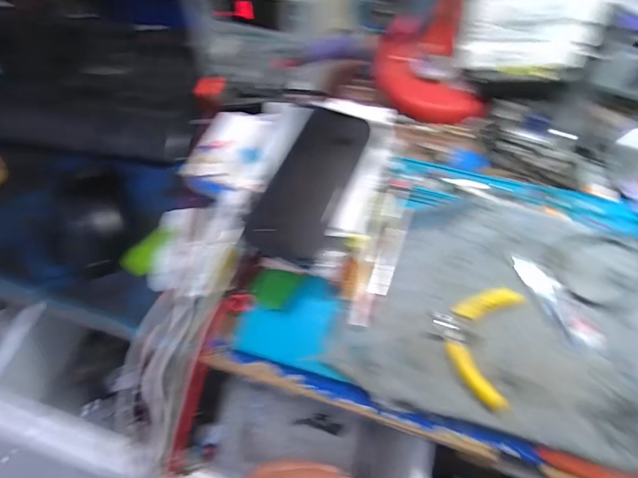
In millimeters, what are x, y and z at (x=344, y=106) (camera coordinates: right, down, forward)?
(26, -135, 420)

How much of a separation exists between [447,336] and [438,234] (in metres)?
0.10

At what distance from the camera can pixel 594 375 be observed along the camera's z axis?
349 millimetres

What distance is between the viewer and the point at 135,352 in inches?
13.50

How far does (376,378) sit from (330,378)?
4.0cm

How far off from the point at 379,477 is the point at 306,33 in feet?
1.57

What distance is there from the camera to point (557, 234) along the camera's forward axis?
1.335 feet

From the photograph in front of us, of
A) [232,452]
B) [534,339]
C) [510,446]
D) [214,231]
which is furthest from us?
[232,452]

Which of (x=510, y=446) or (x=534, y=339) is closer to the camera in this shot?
(x=510, y=446)

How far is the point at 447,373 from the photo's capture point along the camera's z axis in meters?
0.35

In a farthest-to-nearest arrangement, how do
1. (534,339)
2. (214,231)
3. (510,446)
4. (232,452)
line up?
1. (232,452)
2. (214,231)
3. (534,339)
4. (510,446)

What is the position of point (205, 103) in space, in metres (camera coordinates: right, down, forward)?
(-0.130, -0.155, 0.472)

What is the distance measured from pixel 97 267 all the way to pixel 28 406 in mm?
160

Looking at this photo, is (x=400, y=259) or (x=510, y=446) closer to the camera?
(x=510, y=446)

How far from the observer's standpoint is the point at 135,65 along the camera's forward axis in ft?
1.56

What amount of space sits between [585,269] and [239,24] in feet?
1.37

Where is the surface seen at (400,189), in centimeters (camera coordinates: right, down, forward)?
(8.5, -5.1, 42.7)

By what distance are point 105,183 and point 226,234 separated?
13.8cm

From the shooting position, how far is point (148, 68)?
477mm

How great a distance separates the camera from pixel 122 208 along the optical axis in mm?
414

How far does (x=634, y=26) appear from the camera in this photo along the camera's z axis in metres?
0.47

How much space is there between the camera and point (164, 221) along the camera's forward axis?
424mm
